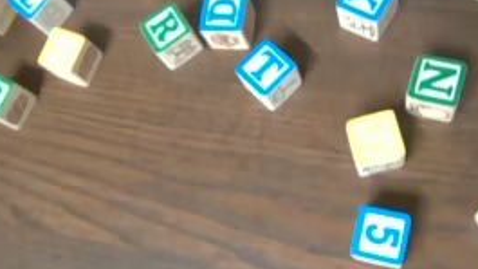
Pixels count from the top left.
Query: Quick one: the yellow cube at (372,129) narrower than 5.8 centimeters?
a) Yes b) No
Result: a) Yes
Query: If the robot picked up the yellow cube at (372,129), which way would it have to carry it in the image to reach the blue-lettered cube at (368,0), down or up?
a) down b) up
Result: b) up
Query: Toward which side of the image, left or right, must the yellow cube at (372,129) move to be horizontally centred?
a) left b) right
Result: a) left
